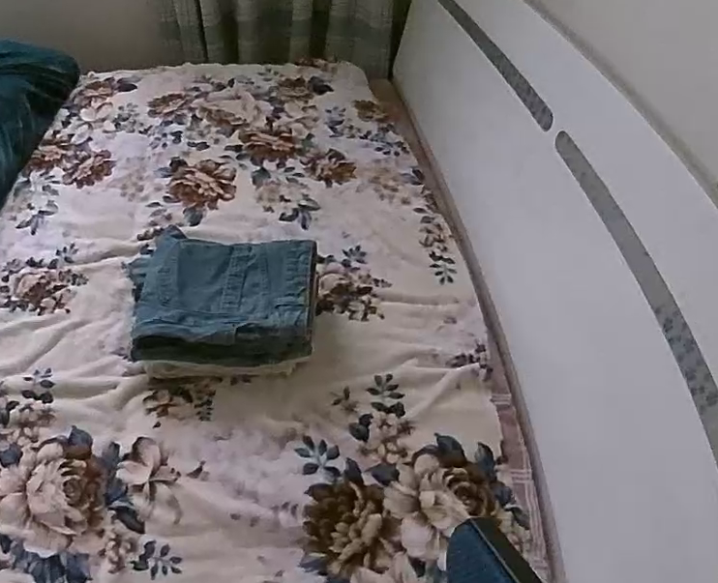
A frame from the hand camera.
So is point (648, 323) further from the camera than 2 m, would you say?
No
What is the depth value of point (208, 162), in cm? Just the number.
126.2
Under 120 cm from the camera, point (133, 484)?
Yes
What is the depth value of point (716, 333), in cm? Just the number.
58.7
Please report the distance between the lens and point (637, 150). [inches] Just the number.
29.3
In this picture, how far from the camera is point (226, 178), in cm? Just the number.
122.9
